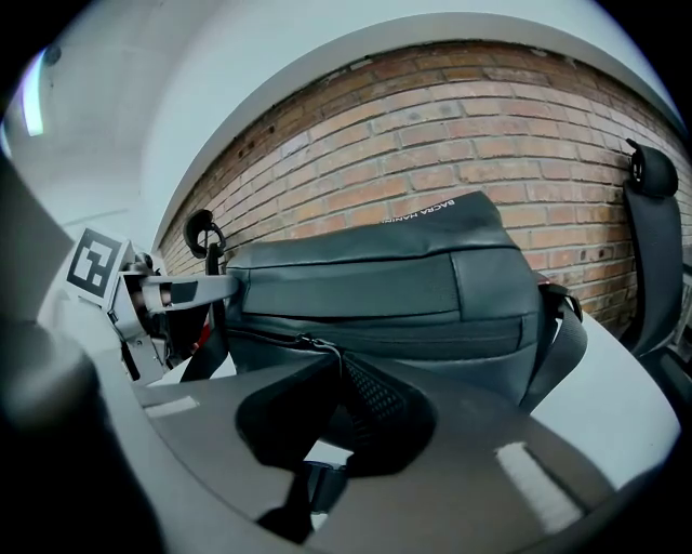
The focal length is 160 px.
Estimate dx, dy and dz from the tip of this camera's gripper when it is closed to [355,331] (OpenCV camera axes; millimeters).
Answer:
(14, -9, 12)

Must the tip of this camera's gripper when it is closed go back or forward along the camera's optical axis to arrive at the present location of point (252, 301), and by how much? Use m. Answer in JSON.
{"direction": "forward", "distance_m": 0.050}

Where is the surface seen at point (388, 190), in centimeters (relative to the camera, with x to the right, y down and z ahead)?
(11.2, -21.1, 38.7)

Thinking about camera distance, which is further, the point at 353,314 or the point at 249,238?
the point at 249,238

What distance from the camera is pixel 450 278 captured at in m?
0.083

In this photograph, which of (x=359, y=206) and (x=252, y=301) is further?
(x=359, y=206)

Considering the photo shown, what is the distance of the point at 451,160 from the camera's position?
0.306m

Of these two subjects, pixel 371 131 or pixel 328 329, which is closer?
pixel 328 329

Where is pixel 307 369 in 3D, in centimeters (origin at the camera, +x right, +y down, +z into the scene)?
(-2.0, 5.1, 7.7)

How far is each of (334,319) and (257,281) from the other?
9.6 centimetres

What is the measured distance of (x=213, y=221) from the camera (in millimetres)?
717

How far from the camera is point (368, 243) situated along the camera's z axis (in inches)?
4.81

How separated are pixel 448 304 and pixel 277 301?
0.137 metres

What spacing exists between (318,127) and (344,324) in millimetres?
557

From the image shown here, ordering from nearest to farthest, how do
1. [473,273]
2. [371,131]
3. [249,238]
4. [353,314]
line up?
[473,273], [353,314], [371,131], [249,238]

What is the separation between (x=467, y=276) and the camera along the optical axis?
0.078 meters

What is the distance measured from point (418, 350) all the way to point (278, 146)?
0.669m

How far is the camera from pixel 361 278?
11.3 centimetres

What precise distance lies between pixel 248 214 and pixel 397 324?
0.714 m

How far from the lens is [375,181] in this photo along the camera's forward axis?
0.391 m

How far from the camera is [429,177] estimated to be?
340 millimetres

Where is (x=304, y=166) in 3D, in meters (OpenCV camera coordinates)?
(-0.127, -0.334, 0.449)

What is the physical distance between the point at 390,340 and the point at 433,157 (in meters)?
0.431

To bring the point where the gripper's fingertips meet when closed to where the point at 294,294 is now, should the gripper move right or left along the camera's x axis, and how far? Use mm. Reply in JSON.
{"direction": "left", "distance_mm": 38}

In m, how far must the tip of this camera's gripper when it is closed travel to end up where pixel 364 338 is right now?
0.023

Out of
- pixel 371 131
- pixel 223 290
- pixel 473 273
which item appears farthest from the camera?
pixel 371 131

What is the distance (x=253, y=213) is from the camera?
58.5 cm
